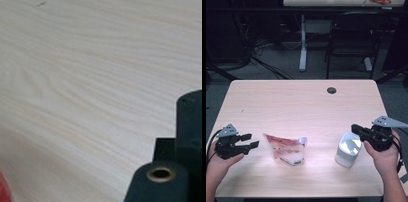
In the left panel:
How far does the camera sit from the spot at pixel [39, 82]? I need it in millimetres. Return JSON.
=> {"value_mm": 438}
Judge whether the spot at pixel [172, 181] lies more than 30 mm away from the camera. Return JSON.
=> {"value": true}
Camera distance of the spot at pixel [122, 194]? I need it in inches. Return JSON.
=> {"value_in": 11.4}
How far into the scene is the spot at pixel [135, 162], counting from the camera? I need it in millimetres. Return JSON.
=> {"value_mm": 306}
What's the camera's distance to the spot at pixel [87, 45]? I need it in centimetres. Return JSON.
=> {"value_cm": 46.4}
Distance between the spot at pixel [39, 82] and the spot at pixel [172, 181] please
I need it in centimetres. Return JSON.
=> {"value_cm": 38.2}
